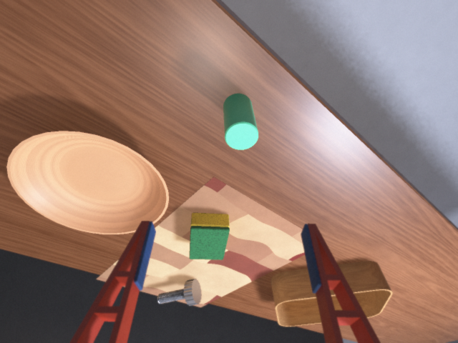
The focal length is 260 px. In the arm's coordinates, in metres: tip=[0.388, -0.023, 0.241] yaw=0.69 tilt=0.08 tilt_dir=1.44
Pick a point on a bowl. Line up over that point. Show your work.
Bowl: pixel (87, 182)
Where the gripper would land: (221, 89)
Error right in the image: about -0.172 m
Error up in the image: about -0.122 m
Image right, in the arm's axes = (cos(yaw), sin(yaw)) = (cos(0.69), sin(0.69)) = (0.771, 0.637)
Image up, in the arm's axes = (-sin(yaw), cos(yaw)) = (-0.637, 0.771)
Move = error right * image right + error up * image up = -0.172 * (0.771, 0.637) + (-0.122) * (-0.637, 0.771) = (-0.055, -0.204) m
Goal = tip + move = (0.388, -0.023) + (-0.055, -0.204) = (0.333, -0.227) m
Distance to move = sqrt((-0.055)^2 + (-0.204)^2) = 0.211 m
Lined up already (within 0.02 m)? 0.211 >= 0.02, so no
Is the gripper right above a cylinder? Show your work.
Cylinder: pixel (240, 122)
Where the gripper would land: (221, 89)
Error right in the image: about 0.015 m
Error up in the image: about -0.004 m
Image right, in the arm's axes = (cos(yaw), sin(yaw)) = (cos(0.69), sin(0.69)) = (0.771, 0.637)
Image up, in the arm's axes = (-sin(yaw), cos(yaw)) = (-0.637, 0.771)
Move = error right * image right + error up * image up = 0.015 * (0.771, 0.637) + (-0.004) * (-0.637, 0.771) = (0.014, 0.006) m
Goal = tip + move = (0.388, -0.023) + (0.014, 0.006) = (0.402, -0.017) m
Distance to move = sqrt(0.014^2 + 0.006^2) = 0.015 m
Lined up (within 0.02 m)? 0.015 < 0.02, so yes
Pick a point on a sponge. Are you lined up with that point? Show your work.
Sponge: pixel (208, 236)
Where the gripper would land: (221, 89)
Error right in the image: about -0.021 m
Error up in the image: about -0.212 m
Image right, in the arm's axes = (cos(yaw), sin(yaw)) = (cos(0.69), sin(0.69)) = (0.771, 0.637)
Image up, in the arm's axes = (-sin(yaw), cos(yaw)) = (-0.637, 0.771)
Move = error right * image right + error up * image up = -0.021 * (0.771, 0.637) + (-0.212) * (-0.637, 0.771) = (0.119, -0.177) m
Goal = tip + move = (0.388, -0.023) + (0.119, -0.177) = (0.507, -0.200) m
Distance to move = sqrt(0.119^2 + (-0.177)^2) = 0.213 m
Lined up (within 0.02 m)? 0.213 >= 0.02, so no
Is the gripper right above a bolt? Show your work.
Bolt: pixel (186, 293)
Where the gripper would land: (221, 89)
Error right in the image: about -0.072 m
Error up in the image: about -0.402 m
Image right, in the arm's axes = (cos(yaw), sin(yaw)) = (cos(0.69), sin(0.69)) = (0.771, 0.637)
Image up, in the arm's axes = (-sin(yaw), cos(yaw)) = (-0.637, 0.771)
Move = error right * image right + error up * image up = -0.072 * (0.771, 0.637) + (-0.402) * (-0.637, 0.771) = (0.201, -0.356) m
Goal = tip + move = (0.388, -0.023) + (0.201, -0.356) = (0.589, -0.379) m
Distance to move = sqrt(0.201^2 + (-0.356)^2) = 0.409 m
Lined up (within 0.02 m)? 0.409 >= 0.02, so no
